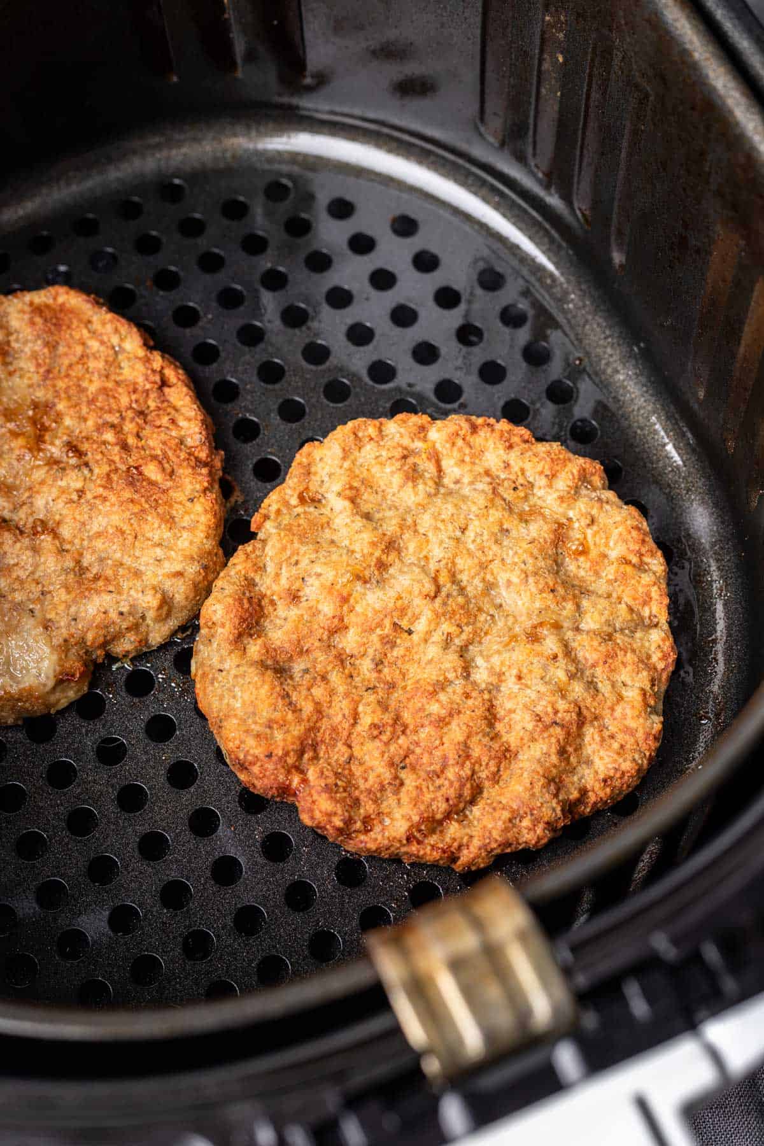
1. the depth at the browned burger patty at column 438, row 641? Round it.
35 cm
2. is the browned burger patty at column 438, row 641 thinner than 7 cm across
no
